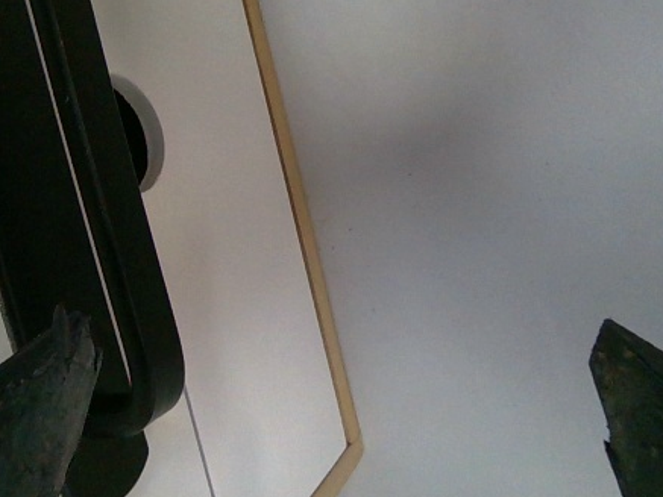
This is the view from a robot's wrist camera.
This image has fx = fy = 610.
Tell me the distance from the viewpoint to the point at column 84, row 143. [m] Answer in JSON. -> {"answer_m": 0.128}
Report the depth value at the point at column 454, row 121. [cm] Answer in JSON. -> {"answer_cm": 26.2}
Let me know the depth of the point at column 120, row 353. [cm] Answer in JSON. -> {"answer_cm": 13.9}
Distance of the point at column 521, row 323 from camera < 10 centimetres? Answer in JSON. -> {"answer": false}
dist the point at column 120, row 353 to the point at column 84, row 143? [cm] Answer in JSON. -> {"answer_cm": 4.9}
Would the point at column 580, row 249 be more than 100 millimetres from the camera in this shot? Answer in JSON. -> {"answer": true}
